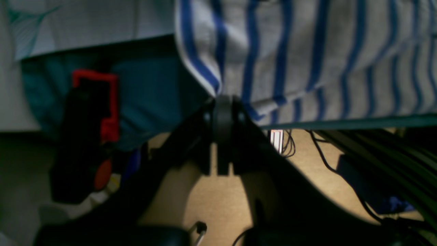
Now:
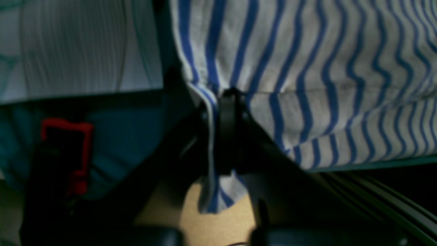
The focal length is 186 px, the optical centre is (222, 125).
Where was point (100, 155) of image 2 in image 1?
[126, 106]
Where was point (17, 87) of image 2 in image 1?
[46, 40]
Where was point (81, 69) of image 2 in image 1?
[100, 18]
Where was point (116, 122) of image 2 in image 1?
[137, 73]
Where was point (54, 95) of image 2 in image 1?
[79, 47]
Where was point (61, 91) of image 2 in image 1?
[85, 42]
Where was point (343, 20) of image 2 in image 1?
out of view
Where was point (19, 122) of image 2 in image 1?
[54, 75]
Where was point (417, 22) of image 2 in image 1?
out of view
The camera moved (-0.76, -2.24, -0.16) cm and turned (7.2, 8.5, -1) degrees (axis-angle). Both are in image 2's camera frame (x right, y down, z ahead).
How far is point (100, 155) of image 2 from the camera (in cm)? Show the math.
Same point in image 1: (126, 106)
Lens distortion: small
Without the rotation = (126, 106) rotated by (-7.2, -8.5, 1) degrees = (89, 127)
Shift in y = 127 - 155 = -28 px
Pixels from centre = 127 - 125 = 2 px
Depth = (focal length * move down - pixels from centre * move ahead) / shift = (186 * (-2.24) - 2 * (-0.16)) / (-28) = (-416.64 - (-0.32)) / (-28) = -416.32 / (-28) = 14.9 cm
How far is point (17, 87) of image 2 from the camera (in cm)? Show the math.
Same point in image 1: (46, 40)
Lens distortion: too large to triangulate
Depth by eye ~ 11.8 cm
